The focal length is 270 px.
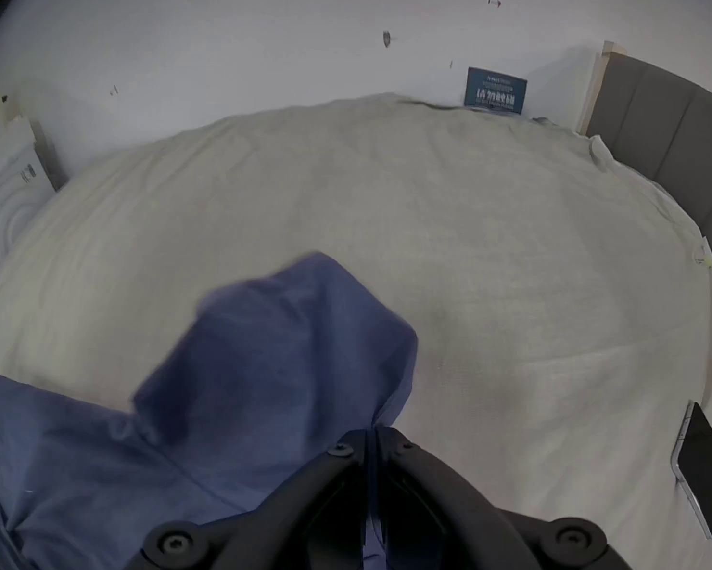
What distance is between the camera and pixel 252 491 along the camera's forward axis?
113mm

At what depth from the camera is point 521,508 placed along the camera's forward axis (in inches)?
3.73

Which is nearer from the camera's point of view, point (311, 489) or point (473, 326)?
point (311, 489)

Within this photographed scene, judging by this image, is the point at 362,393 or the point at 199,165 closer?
the point at 362,393

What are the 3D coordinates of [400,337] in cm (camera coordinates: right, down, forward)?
(2.6, 3.1, 16.0)

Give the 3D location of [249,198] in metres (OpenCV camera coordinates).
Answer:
(-0.122, -0.101, 0.293)

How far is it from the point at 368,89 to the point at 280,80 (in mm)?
255

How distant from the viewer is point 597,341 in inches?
5.78

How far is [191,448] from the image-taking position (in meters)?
0.129

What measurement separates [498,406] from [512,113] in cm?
84.0

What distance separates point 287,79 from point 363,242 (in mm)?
729

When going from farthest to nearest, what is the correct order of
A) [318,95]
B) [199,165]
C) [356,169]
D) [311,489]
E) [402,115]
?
[318,95], [402,115], [199,165], [356,169], [311,489]

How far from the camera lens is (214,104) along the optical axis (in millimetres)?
688

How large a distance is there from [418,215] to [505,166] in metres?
0.185

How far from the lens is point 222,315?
18.5 cm

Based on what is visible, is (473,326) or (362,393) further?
(473,326)

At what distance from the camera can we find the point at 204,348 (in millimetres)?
170

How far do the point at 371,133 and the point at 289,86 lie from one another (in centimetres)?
46.8

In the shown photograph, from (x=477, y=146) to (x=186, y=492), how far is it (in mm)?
509

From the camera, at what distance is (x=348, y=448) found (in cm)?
8.2

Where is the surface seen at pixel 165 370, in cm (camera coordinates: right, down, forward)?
(-13.9, 5.7, 16.1)

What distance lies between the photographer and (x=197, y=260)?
23.3 cm

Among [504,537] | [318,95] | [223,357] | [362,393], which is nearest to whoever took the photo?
[504,537]
